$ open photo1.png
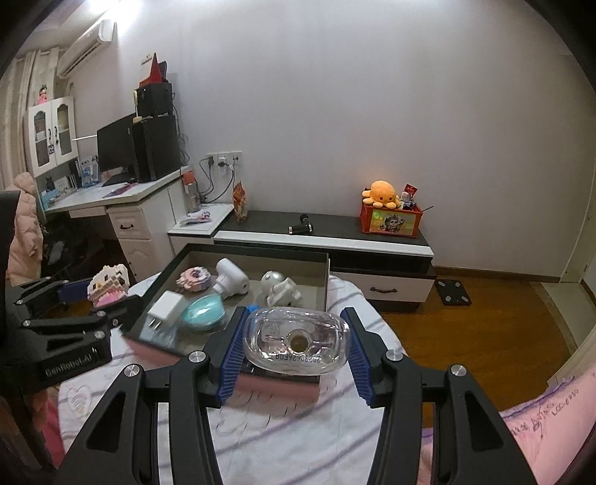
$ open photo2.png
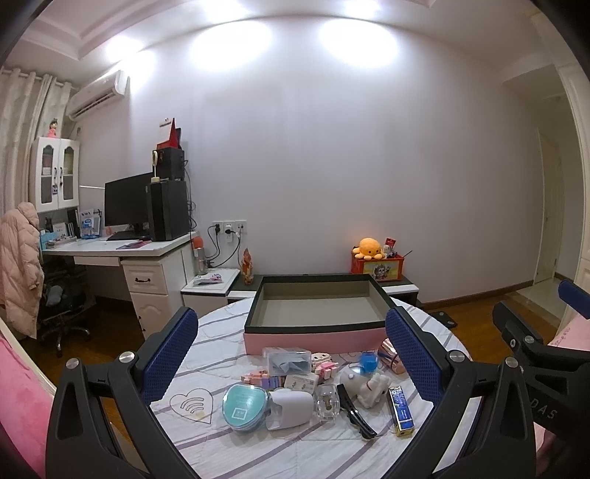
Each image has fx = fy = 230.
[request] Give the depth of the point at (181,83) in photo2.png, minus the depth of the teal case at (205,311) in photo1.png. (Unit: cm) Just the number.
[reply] 102.4
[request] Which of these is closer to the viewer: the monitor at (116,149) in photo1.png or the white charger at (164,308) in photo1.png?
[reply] white charger
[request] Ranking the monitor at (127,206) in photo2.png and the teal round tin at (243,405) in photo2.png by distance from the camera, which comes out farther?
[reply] monitor
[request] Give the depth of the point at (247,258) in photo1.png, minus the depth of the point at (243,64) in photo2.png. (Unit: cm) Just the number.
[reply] -88.0
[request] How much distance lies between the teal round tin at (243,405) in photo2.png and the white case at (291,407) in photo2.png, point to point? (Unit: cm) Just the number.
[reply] 5.8
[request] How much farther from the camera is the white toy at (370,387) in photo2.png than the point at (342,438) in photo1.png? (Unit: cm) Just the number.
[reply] 4.0
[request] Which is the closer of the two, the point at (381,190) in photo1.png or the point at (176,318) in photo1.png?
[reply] point at (176,318) in photo1.png
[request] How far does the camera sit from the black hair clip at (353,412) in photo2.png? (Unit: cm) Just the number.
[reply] 21.6
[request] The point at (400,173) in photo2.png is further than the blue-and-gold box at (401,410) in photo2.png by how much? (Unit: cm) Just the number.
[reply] 126.2
